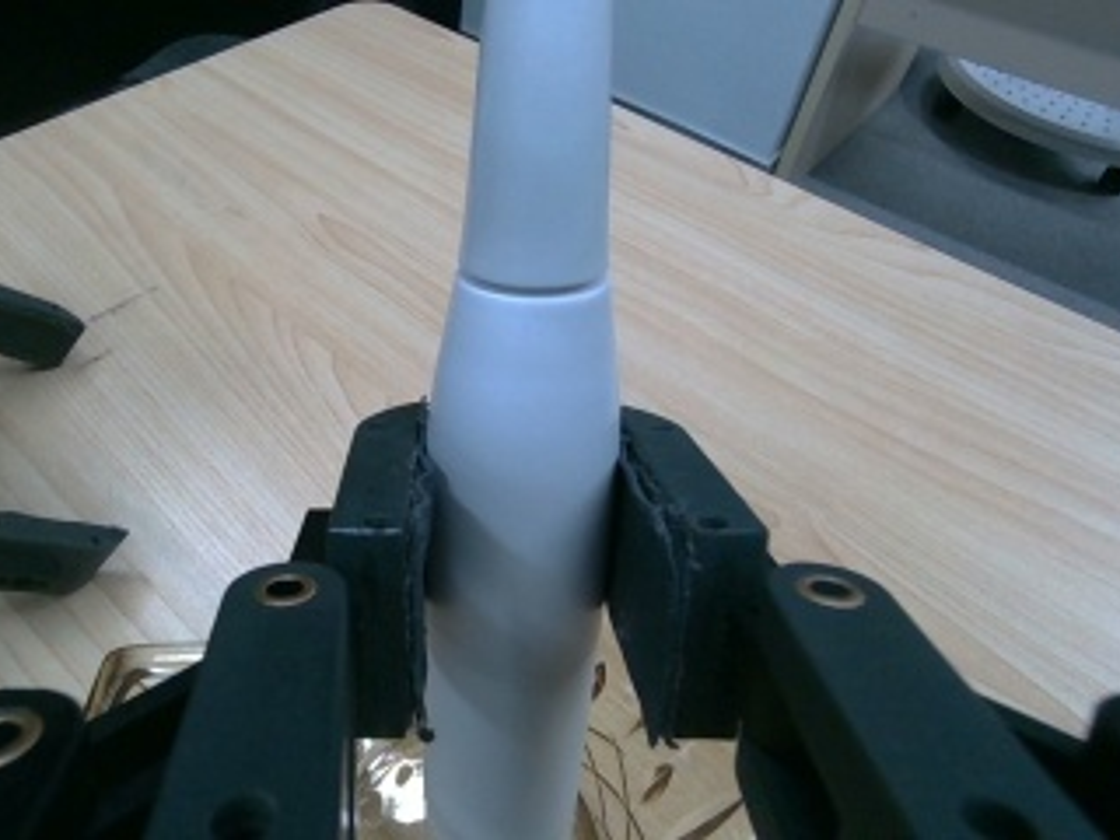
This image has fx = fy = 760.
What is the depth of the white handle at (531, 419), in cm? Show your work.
Real size: about 2.2 cm
Opposite edges: (428, 418), (617, 421)
Size in the image = sqrt((617 - 428)^2 + (421 - 418)^2) = 189 px
Distance = focal length * real size / size in the image = 760 * 2.2 / 189 = 8.8 cm
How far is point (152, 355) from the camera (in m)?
0.288
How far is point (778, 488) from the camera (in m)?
0.257
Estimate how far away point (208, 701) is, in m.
0.056
